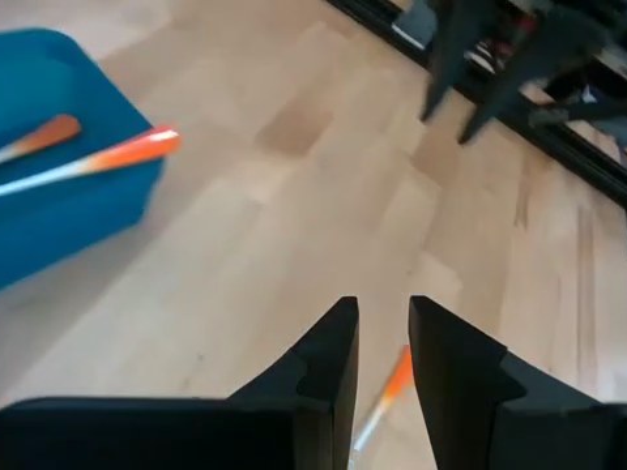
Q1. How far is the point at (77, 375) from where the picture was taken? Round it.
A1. 10in

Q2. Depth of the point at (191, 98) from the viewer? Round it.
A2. 15in

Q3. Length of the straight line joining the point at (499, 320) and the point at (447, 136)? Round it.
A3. 9in

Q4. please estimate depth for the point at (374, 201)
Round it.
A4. 16in

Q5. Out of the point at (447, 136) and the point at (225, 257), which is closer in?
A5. The point at (225, 257)

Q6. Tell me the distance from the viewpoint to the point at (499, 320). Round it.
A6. 15in

